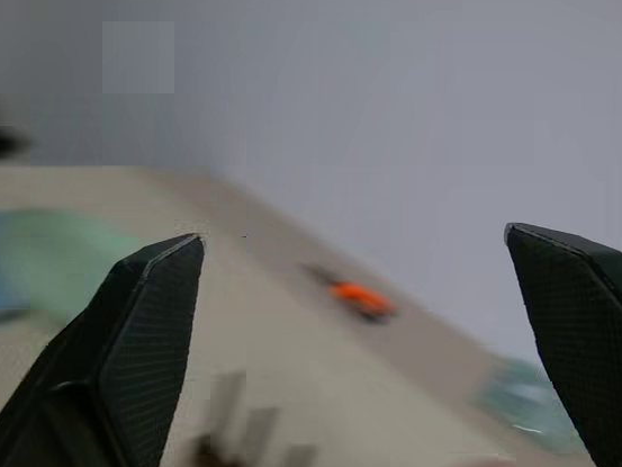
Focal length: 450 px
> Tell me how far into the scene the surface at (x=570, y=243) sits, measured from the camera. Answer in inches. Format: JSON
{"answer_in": 3.1}
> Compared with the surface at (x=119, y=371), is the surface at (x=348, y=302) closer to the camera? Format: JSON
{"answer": false}
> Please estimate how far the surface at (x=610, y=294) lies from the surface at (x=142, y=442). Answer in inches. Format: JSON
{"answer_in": 3.0}
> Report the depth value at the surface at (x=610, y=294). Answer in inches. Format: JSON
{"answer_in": 2.7}
